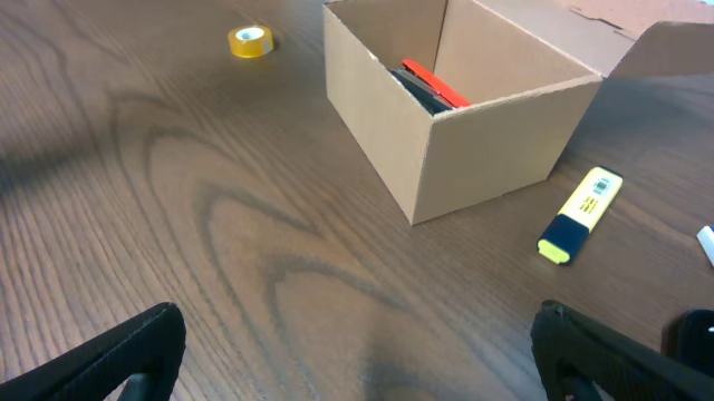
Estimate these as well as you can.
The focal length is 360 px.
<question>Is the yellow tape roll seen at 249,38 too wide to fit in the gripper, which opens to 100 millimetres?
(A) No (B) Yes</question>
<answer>(A) No</answer>
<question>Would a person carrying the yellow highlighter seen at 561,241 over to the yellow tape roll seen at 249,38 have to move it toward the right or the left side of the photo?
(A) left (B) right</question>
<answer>(A) left</answer>
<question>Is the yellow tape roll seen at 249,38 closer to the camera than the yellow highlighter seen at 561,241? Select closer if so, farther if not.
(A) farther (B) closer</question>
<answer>(A) farther</answer>
